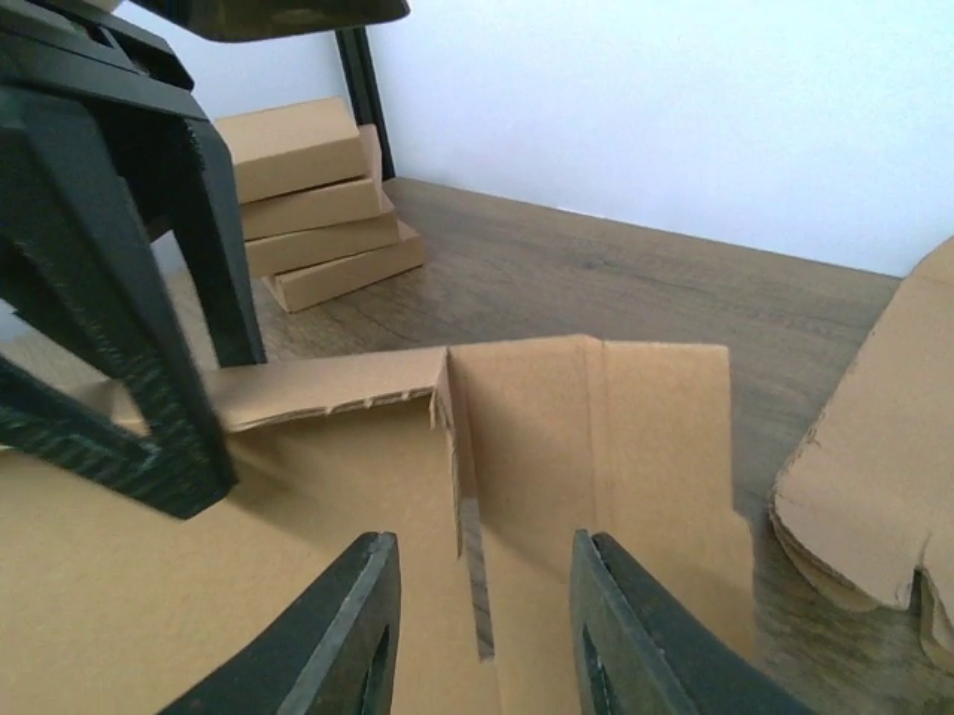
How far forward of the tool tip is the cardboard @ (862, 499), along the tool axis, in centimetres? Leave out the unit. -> 14.2
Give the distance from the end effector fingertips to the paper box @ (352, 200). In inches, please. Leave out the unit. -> 16.6
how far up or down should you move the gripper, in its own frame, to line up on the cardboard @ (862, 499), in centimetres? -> down 9.9
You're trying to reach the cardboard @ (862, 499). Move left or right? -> right
